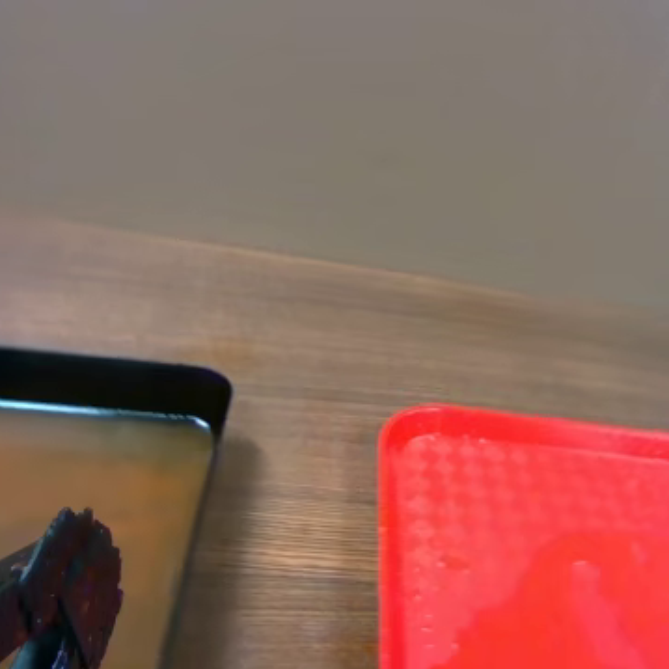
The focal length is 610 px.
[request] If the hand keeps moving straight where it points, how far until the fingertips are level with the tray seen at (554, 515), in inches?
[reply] Approximately 7.9 in
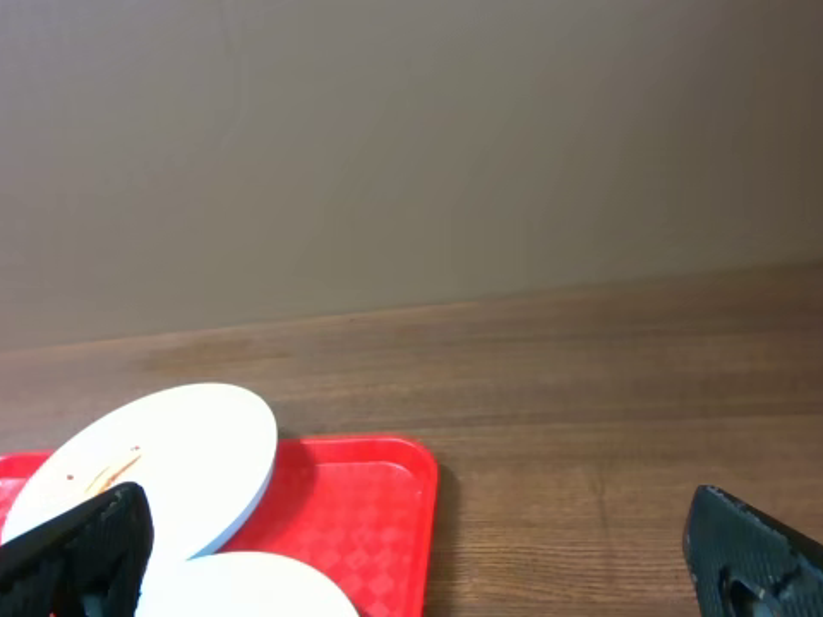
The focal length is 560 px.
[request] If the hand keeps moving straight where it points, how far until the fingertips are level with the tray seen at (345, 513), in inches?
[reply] Approximately 7.7 in
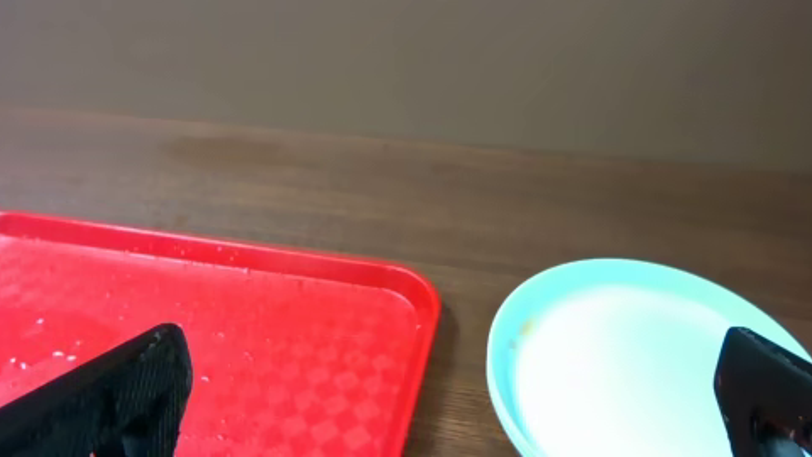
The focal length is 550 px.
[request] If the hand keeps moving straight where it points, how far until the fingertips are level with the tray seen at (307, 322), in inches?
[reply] Approximately 8.2 in
